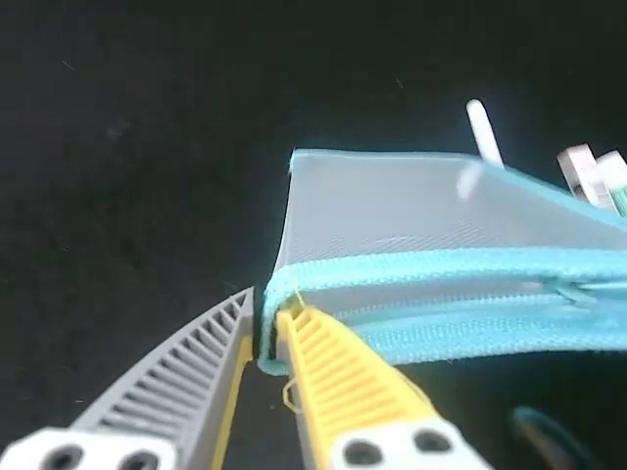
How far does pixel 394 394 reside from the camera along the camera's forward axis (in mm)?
88

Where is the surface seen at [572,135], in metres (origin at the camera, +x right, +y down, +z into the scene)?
(0.200, -0.069, 0.331)

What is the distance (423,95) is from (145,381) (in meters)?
0.322

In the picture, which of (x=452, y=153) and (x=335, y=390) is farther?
(x=452, y=153)

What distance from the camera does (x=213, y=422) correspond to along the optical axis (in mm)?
89

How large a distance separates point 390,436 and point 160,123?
35.3cm

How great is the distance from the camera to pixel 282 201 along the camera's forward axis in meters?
0.350

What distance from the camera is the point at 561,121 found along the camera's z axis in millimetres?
335

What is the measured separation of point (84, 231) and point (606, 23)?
44.6 cm

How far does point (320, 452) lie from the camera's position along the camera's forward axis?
0.076 m

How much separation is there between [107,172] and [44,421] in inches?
7.77

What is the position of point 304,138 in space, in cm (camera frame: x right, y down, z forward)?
(0.1, -7.3, 35.8)

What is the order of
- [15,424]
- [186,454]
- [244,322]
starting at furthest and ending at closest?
1. [15,424]
2. [244,322]
3. [186,454]

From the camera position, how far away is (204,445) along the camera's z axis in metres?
0.082

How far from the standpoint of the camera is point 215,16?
395 mm

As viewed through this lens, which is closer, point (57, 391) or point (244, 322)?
point (244, 322)

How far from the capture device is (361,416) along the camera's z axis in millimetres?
84
